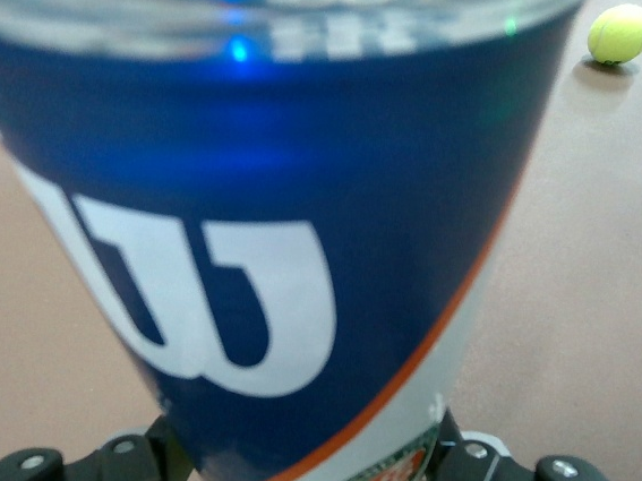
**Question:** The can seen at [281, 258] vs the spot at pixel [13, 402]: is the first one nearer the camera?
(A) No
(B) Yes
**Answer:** B

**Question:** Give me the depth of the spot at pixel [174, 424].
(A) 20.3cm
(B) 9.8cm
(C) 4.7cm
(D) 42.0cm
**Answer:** B

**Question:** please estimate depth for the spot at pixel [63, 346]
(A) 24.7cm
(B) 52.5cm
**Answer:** A

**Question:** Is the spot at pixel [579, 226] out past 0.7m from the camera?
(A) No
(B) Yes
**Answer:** A

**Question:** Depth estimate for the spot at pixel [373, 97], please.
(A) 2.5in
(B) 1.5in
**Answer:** A

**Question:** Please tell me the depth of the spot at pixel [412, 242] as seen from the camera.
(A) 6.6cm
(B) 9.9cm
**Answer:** A

